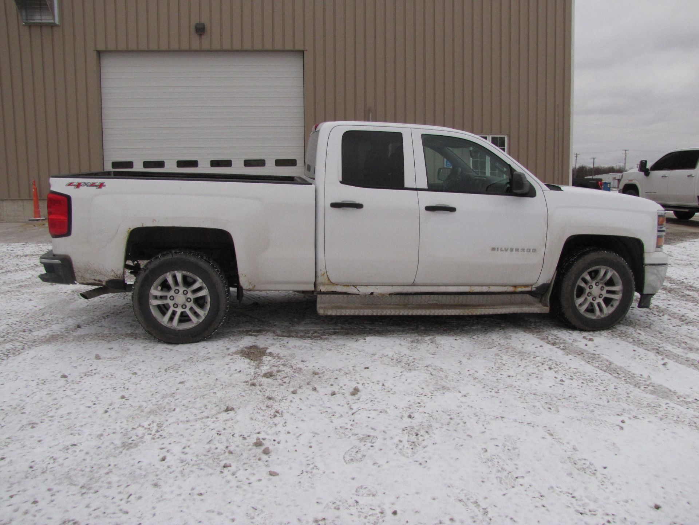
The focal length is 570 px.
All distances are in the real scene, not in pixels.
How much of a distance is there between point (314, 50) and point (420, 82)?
274 centimetres

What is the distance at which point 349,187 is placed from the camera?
489 cm

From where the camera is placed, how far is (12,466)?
114 inches

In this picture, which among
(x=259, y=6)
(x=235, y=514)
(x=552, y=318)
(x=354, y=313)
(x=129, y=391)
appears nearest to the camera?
(x=235, y=514)

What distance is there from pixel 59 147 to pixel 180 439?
518 inches

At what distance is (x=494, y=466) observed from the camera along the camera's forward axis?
2.93 m

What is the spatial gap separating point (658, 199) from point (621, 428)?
46.8 ft

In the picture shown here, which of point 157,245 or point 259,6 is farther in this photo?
point 259,6

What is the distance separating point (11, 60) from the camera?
1389 cm

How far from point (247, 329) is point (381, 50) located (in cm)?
1076

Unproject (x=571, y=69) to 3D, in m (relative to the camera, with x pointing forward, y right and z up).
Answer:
(14.53, 5.65, 4.92)

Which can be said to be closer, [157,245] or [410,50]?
[157,245]

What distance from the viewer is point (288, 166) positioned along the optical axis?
14.3m

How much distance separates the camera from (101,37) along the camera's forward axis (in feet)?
45.0

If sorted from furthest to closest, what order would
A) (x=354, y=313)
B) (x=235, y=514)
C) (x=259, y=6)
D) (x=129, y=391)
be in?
(x=259, y=6) → (x=354, y=313) → (x=129, y=391) → (x=235, y=514)

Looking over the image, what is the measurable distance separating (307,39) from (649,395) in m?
12.2

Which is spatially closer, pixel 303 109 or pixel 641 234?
pixel 641 234

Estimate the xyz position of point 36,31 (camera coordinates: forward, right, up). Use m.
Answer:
(13.81, -7.58, 5.59)

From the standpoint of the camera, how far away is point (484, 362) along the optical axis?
4.44 m

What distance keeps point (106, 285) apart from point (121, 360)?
2.36 ft

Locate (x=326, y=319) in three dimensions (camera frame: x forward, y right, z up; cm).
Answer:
(569, -23, -56)

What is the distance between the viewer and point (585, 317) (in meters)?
5.28

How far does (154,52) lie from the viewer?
13852 millimetres
